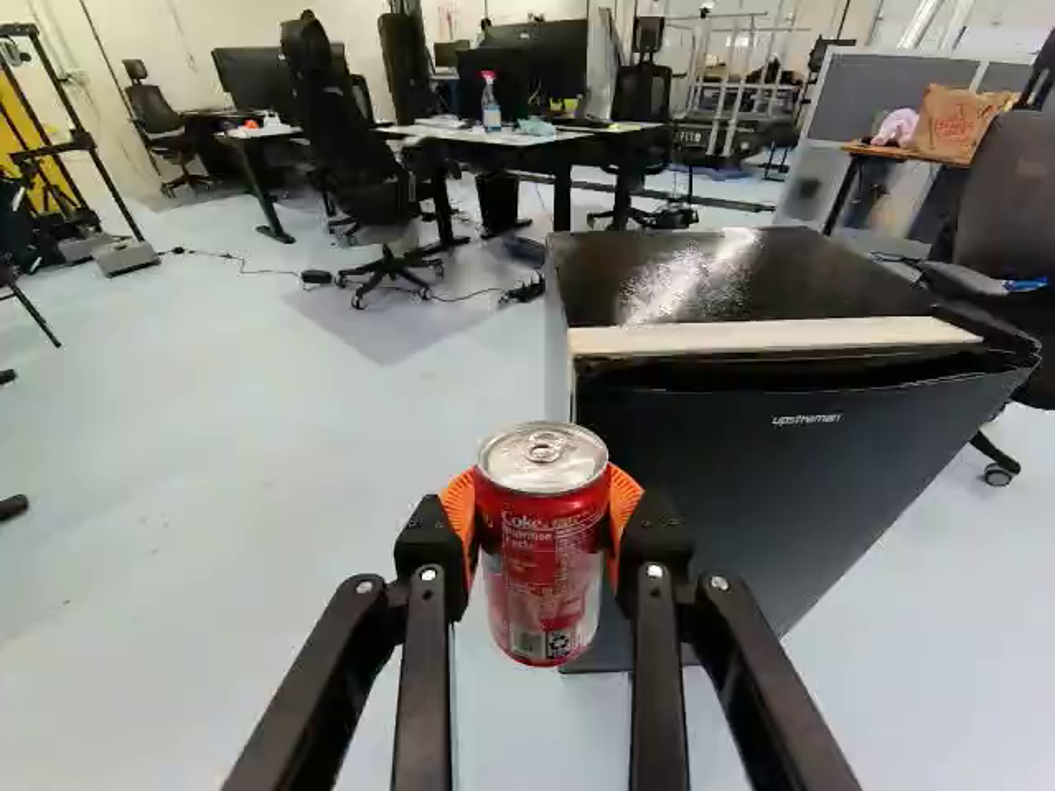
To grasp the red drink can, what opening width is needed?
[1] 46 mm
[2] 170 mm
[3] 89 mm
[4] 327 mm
1
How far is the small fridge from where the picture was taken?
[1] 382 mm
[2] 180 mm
1
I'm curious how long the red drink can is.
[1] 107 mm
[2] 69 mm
1
